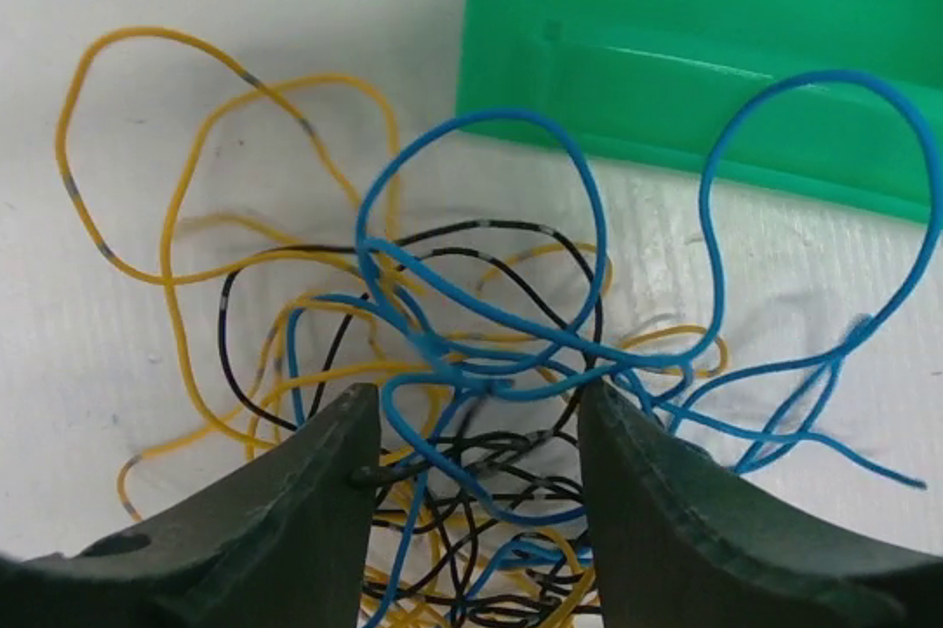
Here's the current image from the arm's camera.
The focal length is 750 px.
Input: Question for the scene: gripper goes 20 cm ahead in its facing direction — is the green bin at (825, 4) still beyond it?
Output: No.
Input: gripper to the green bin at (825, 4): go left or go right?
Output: Right.
